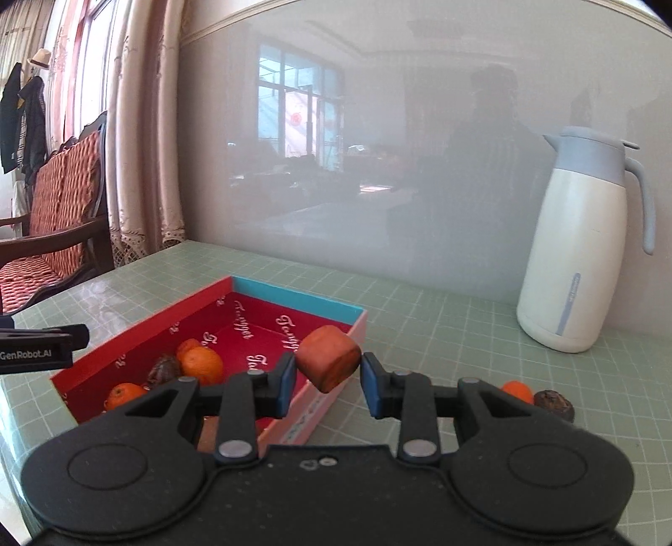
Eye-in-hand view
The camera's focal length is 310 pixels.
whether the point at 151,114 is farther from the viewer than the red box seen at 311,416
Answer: yep
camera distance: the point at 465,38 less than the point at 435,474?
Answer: nope
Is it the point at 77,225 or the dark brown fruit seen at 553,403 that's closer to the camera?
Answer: the dark brown fruit seen at 553,403
